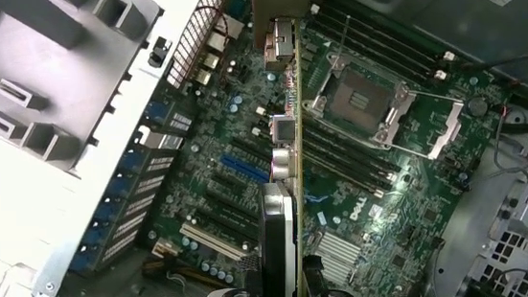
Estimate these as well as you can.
> Set the gripper width for the processor chip at (360, 102): how wide is it? A rough figure will do. Don't use digits.
fifty-six millimetres
